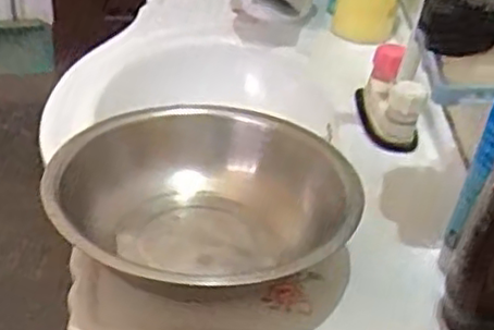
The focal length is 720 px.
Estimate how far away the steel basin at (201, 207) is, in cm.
67.3
